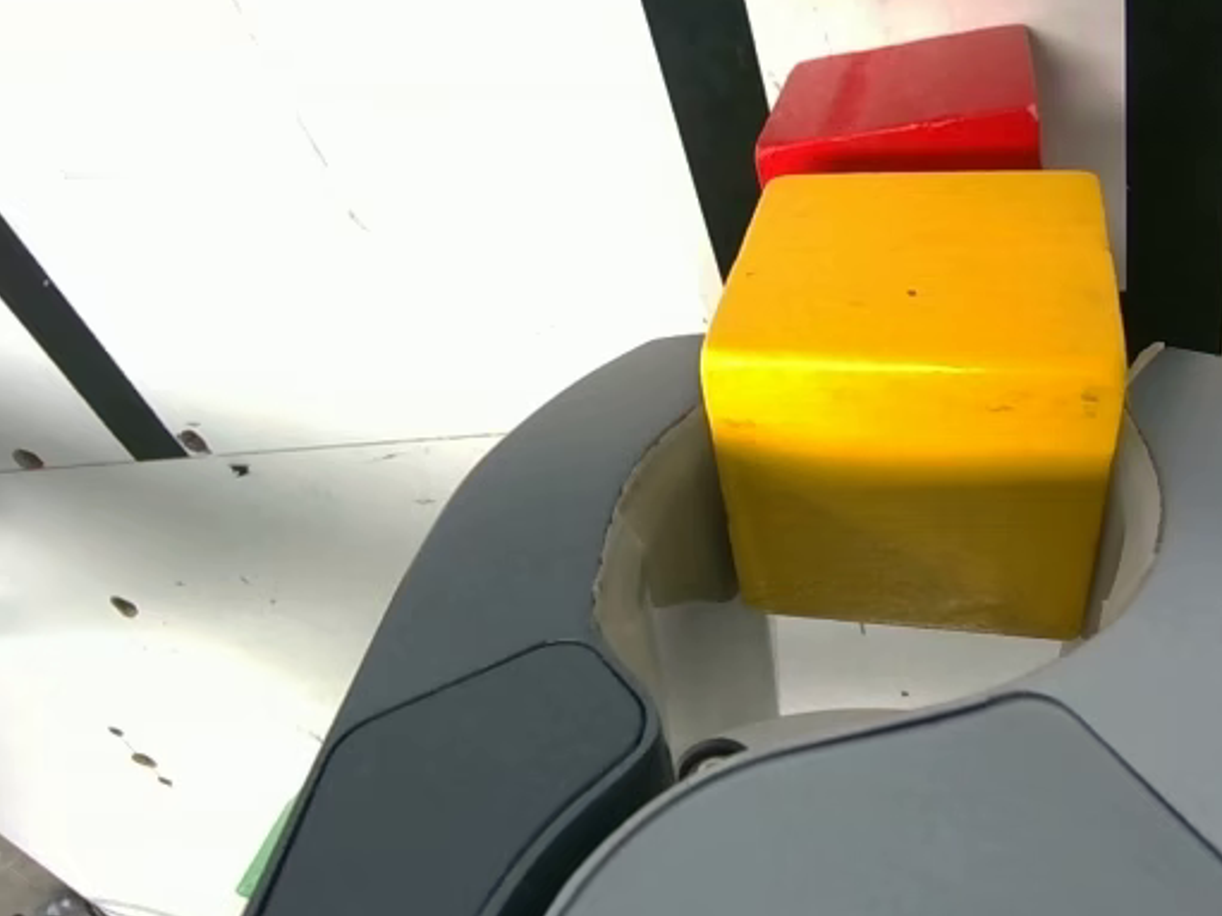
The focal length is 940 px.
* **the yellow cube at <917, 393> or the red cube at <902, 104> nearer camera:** The yellow cube
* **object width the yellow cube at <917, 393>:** 4.1 cm
